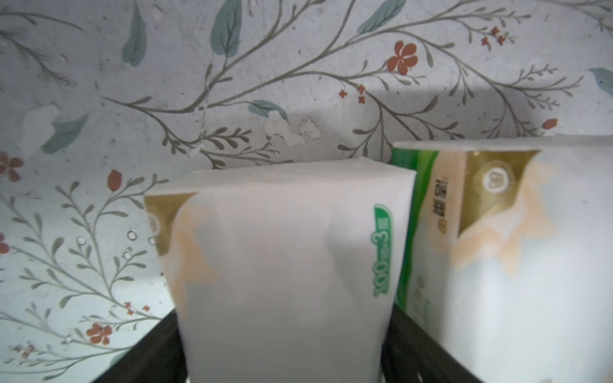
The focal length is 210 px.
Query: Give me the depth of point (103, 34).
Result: 4.0 inches
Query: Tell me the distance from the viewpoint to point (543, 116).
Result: 4.5 inches
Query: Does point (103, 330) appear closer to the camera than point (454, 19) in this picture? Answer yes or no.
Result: no
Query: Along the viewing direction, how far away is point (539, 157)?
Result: 2.5 inches
